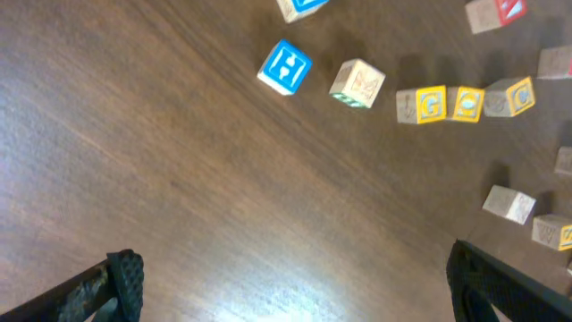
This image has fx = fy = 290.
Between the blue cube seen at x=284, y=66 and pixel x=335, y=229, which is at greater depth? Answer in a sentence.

In terms of distance to the camera, between the blue cube seen at x=284, y=66 and pixel x=335, y=229 the larger belongs to pixel x=335, y=229.

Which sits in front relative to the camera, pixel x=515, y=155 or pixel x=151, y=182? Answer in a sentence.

Of pixel x=515, y=155 and pixel x=151, y=182, nearest the camera position is pixel x=151, y=182.

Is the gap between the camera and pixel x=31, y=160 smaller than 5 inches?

no

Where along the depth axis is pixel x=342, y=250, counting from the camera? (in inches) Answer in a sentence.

By my estimate, pixel x=342, y=250 is 11.8 inches from the camera.

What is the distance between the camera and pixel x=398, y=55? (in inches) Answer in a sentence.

In this image, the depth of pixel x=398, y=55 is roughly 10.9 inches.

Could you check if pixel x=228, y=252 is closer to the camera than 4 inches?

no

